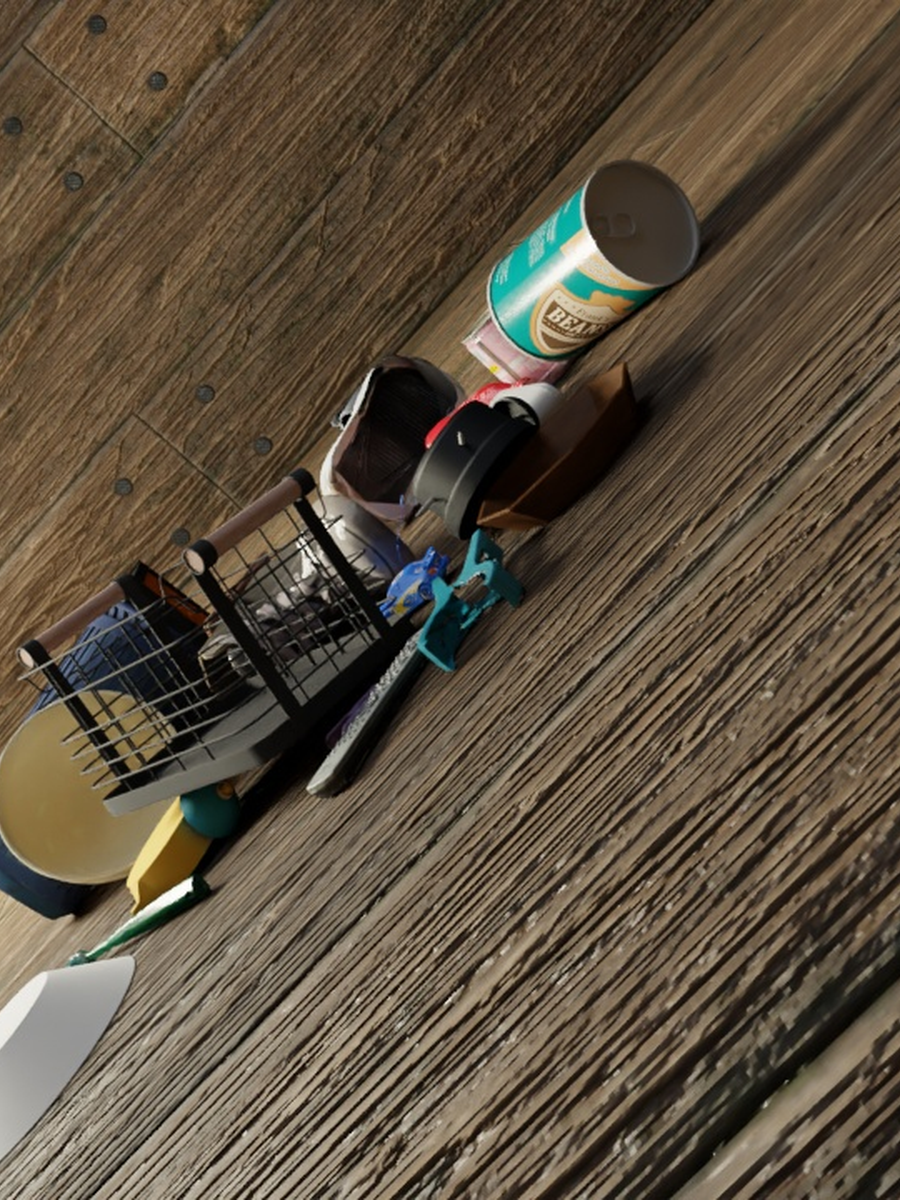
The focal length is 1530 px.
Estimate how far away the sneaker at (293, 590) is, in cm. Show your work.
Edges: (202, 662), (403, 541)
Real size across the view ≈ 17.5 cm
Size in pixels = sqrt((403 - 202)^2 + (662 - 541)^2) = 235 px
Distance = focal length * real size / size in pixels = 1530 * 17.5 / 235 = 113.9 cm
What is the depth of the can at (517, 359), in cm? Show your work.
Edges: (471, 331), (556, 383)
Real size across the view ≈ 8.2 cm
Size in pixels = sqrt((556 - 471)^2 + (383 - 331)^2) = 100 px
Distance = focal length * real size / size in pixels = 1530 * 8.2 / 100 = 125.5 cm
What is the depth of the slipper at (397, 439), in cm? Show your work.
Edges: (421, 358), (358, 504)
Real size across the view ≈ 14.9 cm
Size in pixels = sqrt((421 - 358)^2 + (504 - 358)^2) = 159 px
Distance = focal length * real size / size in pixels = 1530 * 14.9 / 159 = 143.4 cm
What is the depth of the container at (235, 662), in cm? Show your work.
Edges: (69, 742), (374, 564)
Real size across the view ≈ 23.3 cm
Size in pixels = sqrt((374 - 69)^2 + (742 - 564)^2) = 353 px
Distance = focal length * real size / size in pixels = 1530 * 23.3 / 353 = 101.0 cm
